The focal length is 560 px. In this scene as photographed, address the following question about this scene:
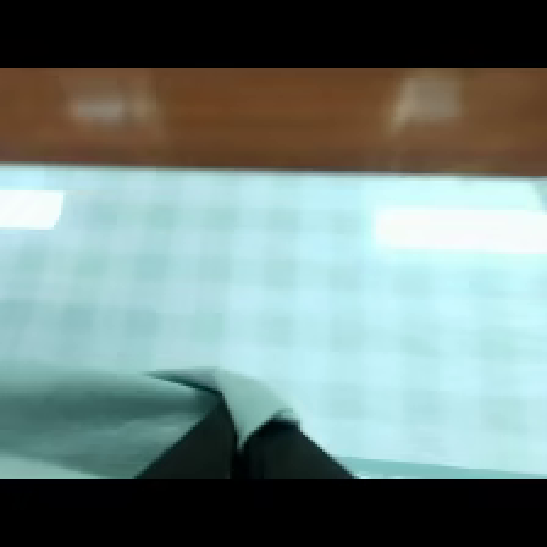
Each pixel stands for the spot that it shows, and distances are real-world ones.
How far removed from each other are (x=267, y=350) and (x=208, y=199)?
240mm

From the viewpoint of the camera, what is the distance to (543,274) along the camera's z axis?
0.681 metres

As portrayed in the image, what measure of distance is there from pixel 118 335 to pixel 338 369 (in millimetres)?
265

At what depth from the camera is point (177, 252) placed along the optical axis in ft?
2.384

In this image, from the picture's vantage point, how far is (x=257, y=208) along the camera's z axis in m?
0.757

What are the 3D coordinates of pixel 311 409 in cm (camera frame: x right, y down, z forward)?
(8.2, 11.6, 61.8)

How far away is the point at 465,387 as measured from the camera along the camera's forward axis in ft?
2.050

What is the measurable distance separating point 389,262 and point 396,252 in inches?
0.71

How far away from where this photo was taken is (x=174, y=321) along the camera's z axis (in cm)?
68.3

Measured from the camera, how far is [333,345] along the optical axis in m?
0.655

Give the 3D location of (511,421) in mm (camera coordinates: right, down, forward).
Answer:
(294, 126, 602)

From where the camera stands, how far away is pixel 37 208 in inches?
30.66

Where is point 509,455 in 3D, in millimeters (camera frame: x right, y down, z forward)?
(283, 158, 586)

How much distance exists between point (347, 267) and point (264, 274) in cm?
10.5

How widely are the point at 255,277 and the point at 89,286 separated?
8.31 inches

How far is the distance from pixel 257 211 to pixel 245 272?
3.93 inches

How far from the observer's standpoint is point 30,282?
71.9cm

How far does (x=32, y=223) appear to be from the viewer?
767 millimetres
